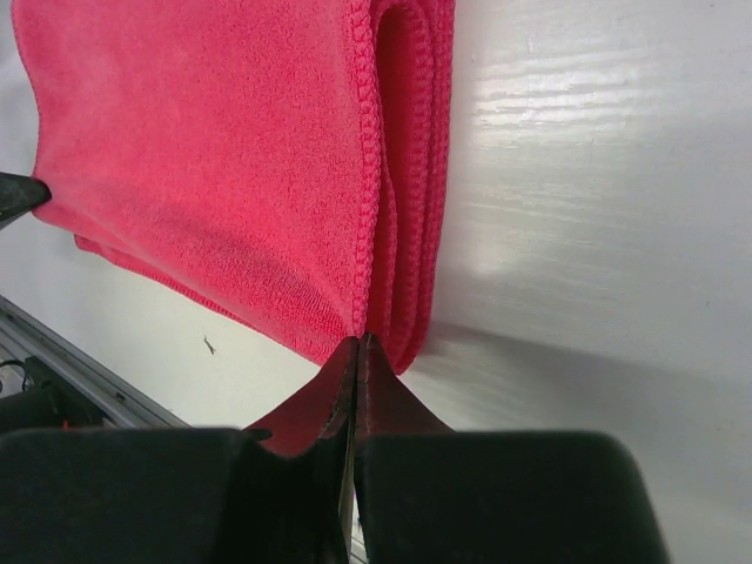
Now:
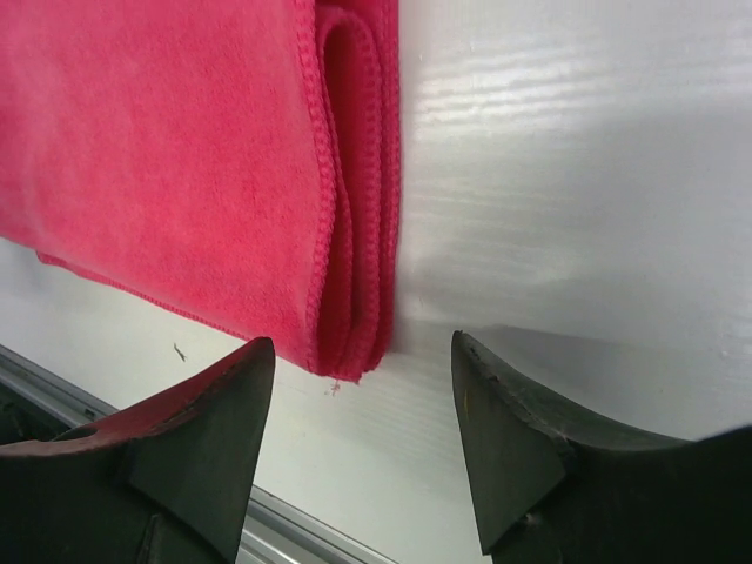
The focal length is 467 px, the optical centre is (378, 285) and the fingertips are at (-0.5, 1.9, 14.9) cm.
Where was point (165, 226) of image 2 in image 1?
[202, 217]
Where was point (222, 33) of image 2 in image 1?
[274, 18]
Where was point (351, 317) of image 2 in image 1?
[391, 322]
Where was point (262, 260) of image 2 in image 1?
[294, 256]
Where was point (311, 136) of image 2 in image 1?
[358, 120]
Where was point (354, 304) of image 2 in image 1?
[393, 308]
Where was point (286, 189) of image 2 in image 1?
[320, 181]
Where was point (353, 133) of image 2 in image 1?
[400, 127]
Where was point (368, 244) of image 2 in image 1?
[410, 245]
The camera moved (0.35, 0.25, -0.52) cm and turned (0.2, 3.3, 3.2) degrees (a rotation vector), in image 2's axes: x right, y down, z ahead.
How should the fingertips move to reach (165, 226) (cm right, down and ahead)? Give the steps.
Same point in image 1: (202, 217)
Lens distortion: small
Without the rotation = (202, 217) rotated by (-0.2, -3.3, -3.2) degrees = (167, 228)
Parallax in x = 167 - 165 = 2 px, too small to triangulate
Depth by eye ≈ 21.1 cm
Right of the camera = (x - centre x) * depth / focal length = (165 - 378) * 21.1 / 467 = -9.6 cm
Down from the camera = (y - centre y) * depth / focal length = (226 - 285) * 21.1 / 467 = -2.7 cm
Offset = (right, down, depth) - fingertips = (-9.6, -2.7, 21.1) - (-0.5, 1.9, 14.9) = (-9.1, -4.6, 6.2) cm
Would the fingertips close on that exact spot? no
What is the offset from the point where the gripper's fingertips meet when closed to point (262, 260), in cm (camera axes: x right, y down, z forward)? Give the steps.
Same point in image 1: (294, 256)
Lens distortion: small
Without the rotation = (294, 256) rotated by (-0.2, -3.3, -3.2) degrees = (264, 263)
Parallax in y = 263 - 260 = 3 px, too small to triangulate
Depth by eye ≈ 17.8 cm
Right of the camera = (x - centre x) * depth / focal length = (262 - 378) * 17.8 / 467 = -4.4 cm
Down from the camera = (y - centre y) * depth / focal length = (260 - 285) * 17.8 / 467 = -1.0 cm
Offset = (right, down, depth) - fingertips = (-4.4, -1.0, 17.8) - (-0.5, 1.9, 14.9) = (-3.9, -2.9, 2.9) cm
Would the fingertips close on that exact spot? no
